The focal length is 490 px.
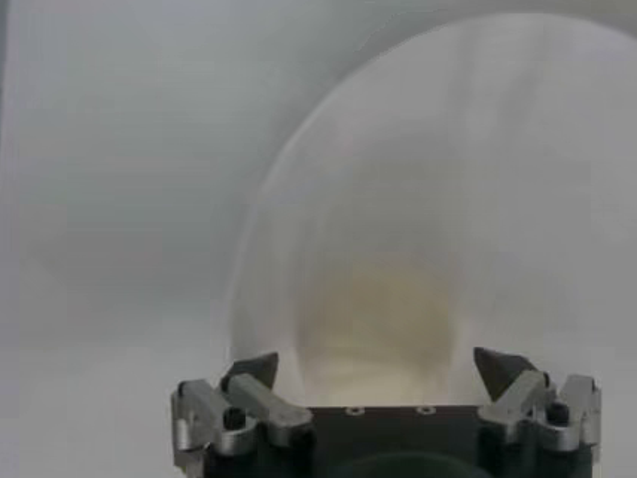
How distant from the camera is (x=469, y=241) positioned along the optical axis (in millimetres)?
255

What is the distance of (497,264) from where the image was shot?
0.257m

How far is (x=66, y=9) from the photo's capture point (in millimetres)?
235

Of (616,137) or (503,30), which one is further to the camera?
(616,137)

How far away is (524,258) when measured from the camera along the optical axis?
0.849 feet

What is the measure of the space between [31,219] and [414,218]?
0.599 ft

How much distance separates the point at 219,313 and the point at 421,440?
13.3 centimetres

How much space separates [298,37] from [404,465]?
0.200 meters

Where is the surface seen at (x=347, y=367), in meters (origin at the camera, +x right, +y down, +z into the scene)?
(0.015, 0.065, 0.249)

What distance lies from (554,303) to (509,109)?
10.8 cm

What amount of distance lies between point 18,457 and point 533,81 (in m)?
0.313

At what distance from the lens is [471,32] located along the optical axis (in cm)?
22.7

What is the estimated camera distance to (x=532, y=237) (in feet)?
0.848

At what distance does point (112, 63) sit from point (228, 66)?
0.053 meters

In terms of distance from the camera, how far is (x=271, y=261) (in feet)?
0.766

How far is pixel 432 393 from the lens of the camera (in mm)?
256

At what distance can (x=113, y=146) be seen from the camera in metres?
0.239

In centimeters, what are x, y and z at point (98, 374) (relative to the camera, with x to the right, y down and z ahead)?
(-10.5, 6.5, 24.3)

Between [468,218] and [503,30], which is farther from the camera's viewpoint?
[468,218]

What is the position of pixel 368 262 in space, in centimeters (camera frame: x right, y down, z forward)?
(2.6, 1.2, 24.8)
